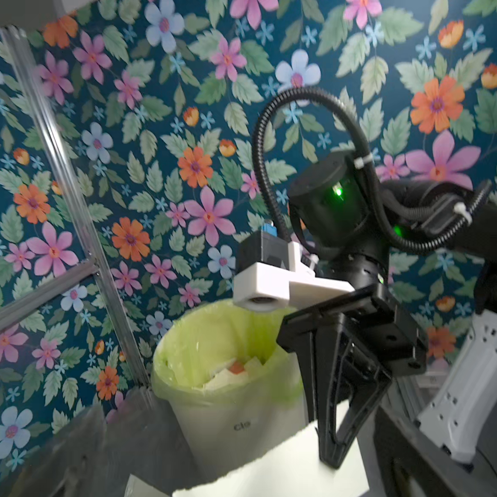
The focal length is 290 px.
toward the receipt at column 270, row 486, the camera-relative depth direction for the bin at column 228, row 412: closer
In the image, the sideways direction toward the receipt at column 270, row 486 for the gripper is right.
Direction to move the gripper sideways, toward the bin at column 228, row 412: left.
